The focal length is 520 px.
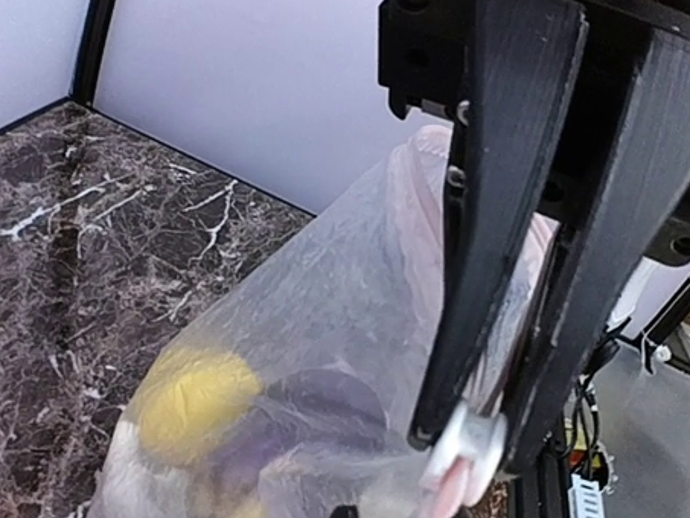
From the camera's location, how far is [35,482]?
303mm

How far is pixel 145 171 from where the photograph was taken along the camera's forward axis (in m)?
0.635

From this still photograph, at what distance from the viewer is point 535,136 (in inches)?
2.98

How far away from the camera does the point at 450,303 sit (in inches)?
2.99

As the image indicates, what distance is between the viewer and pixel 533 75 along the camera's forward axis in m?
0.077

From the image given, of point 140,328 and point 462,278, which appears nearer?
point 462,278

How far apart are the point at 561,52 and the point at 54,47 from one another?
764mm

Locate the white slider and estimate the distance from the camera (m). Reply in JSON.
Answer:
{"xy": [469, 447], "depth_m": 0.072}

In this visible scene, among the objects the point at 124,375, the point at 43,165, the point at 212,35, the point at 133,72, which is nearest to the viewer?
the point at 124,375

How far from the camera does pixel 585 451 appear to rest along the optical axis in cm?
53.4

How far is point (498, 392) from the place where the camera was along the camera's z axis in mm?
79

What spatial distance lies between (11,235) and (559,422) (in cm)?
63.2

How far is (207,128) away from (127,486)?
61.8 cm

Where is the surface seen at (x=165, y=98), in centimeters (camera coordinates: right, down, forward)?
(-27.3, -23.8, 73.0)

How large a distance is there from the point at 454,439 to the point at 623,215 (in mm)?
42

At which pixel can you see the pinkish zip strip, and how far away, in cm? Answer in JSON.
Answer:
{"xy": [447, 503], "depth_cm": 7.4}

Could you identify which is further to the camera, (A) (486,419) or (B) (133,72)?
(B) (133,72)

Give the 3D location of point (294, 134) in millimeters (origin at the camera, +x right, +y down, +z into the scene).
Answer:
(-71, -172, 714)

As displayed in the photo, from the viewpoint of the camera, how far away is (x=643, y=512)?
1.604ft
